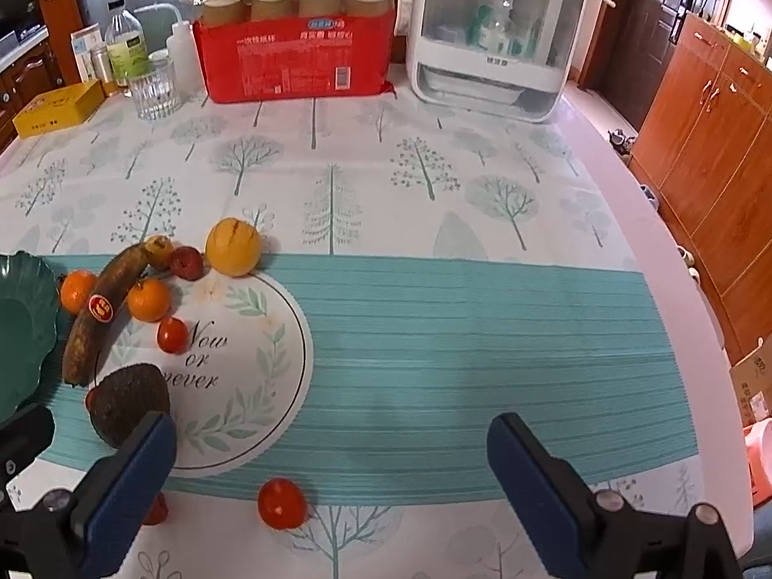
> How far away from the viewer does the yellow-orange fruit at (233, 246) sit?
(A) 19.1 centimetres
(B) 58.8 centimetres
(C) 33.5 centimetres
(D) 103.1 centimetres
C
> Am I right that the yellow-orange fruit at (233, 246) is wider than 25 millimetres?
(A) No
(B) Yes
B
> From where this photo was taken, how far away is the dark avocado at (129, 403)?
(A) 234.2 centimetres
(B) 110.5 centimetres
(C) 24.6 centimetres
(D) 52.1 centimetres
C
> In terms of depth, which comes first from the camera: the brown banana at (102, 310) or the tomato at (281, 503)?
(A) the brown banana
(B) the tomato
B
